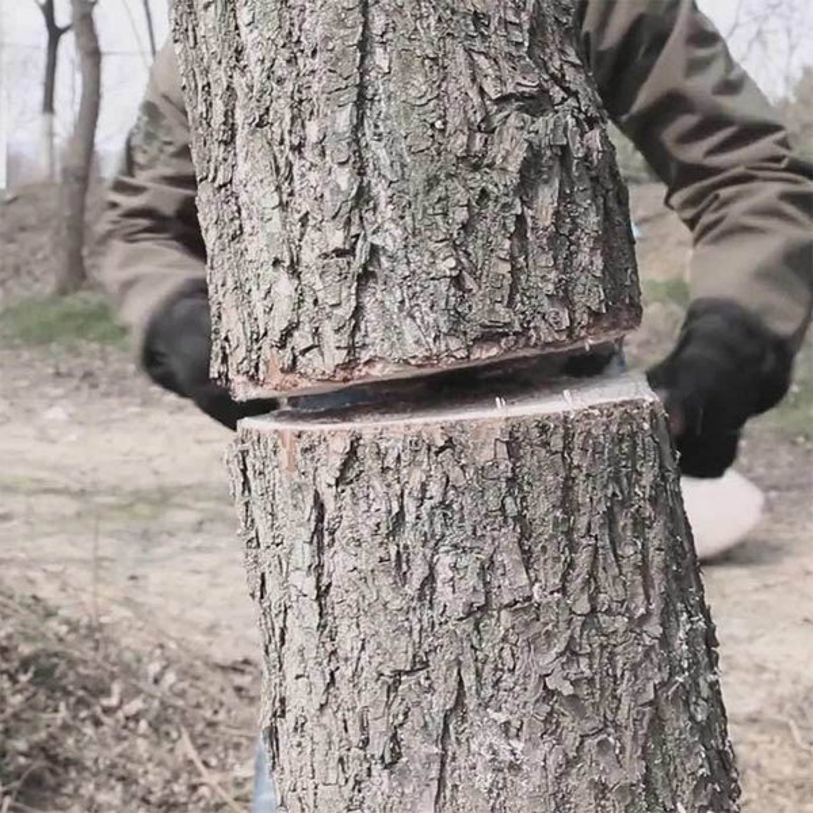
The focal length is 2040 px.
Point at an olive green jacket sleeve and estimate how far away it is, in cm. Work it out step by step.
Location: (153, 206)
Endpoints: (140, 355), (170, 44)
Size in pixels = √((170 − 140)² + (355 − 44)²) = 312 px
Real size ≈ 30.2 cm
Distance = focal length × real size ÷ size in pixels = 2040 × 30.2 ÷ 312 = 197.5 cm
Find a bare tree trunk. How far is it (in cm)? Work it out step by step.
Location: (484, 610)
Endpoints: (240, 512), (720, 699)
Size in pixels = √((720 − 240)² + (699 − 512)²) = 515 px
Real size ≈ 34.0 cm
Distance = focal length × real size ÷ size in pixels = 2040 × 34.0 ÷ 515 = 134.7 cm
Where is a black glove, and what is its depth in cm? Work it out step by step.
Location: (718, 382)
Endpoints: (690, 474), (741, 308)
Size in pixels = √((741 − 690)² + (474 − 308)²) = 174 px
Real size ≈ 15.0 cm
Distance = focal length × real size ÷ size in pixels = 2040 × 15.0 ÷ 174 = 175.9 cm
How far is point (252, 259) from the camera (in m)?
1.367
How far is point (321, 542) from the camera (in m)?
1.359
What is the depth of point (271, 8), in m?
1.347
